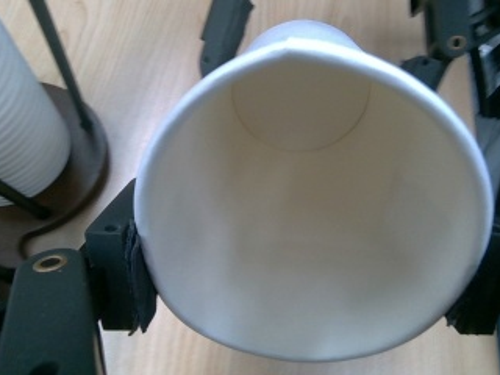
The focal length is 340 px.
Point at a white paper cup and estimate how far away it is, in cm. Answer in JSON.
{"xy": [313, 199], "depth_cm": 11.2}
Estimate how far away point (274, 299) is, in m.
0.088
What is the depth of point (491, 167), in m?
0.293
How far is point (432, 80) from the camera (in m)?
0.125
